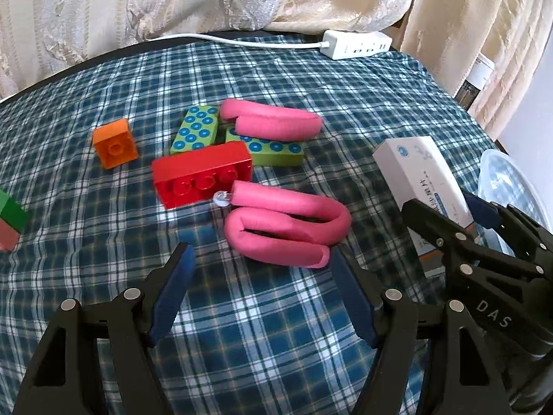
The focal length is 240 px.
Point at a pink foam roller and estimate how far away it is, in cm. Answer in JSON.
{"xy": [255, 119], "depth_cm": 17.6}
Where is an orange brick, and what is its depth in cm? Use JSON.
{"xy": [113, 142], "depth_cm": 15.7}
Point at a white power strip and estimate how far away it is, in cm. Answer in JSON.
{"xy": [345, 44], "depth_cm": 31.6}
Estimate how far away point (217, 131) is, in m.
0.196
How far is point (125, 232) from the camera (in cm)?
14.0
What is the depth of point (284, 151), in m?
0.178
